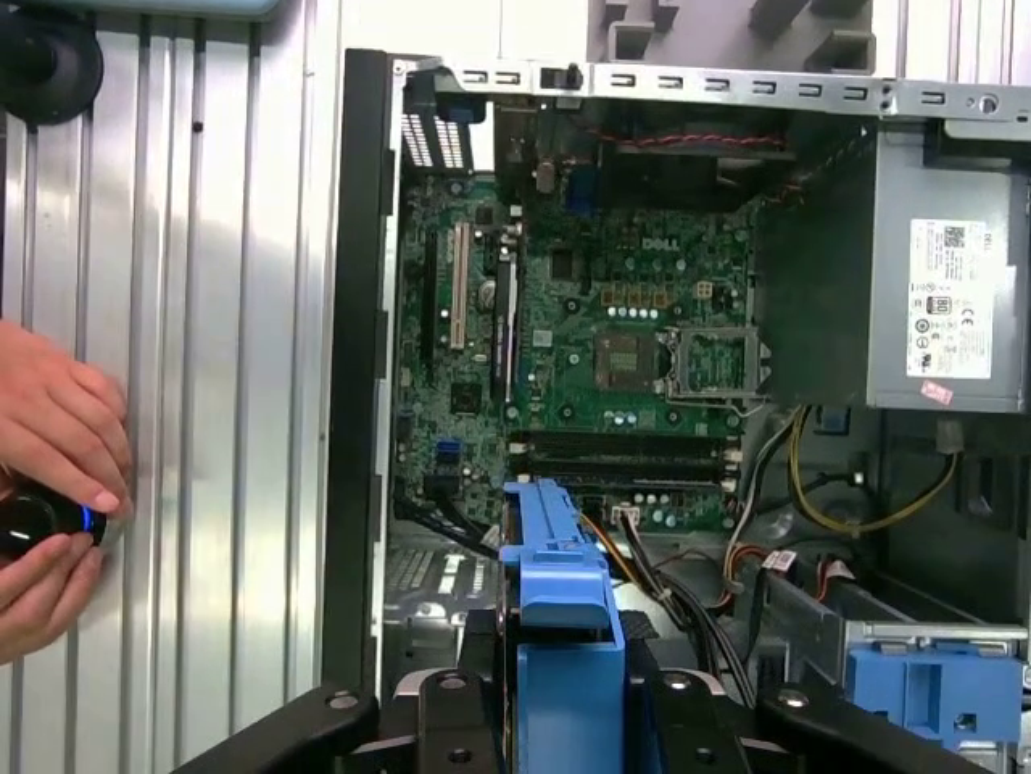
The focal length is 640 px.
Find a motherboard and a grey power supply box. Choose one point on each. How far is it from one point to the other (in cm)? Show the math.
Motherboard: pixel (577, 345), depth ≈ 45.1 cm
Grey power supply box: pixel (893, 273), depth ≈ 31.3 cm
Gap in the image plane ≈ 14.4 cm
Depth gap = 45.1 − 31.3 = 13.8 cm
Total distance = √(gap in the image plane² + depth gap²) = √(14.4² + 13.8²) = 19.9 cm
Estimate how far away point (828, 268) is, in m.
0.355
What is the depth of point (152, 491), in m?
0.465
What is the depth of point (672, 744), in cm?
9.3
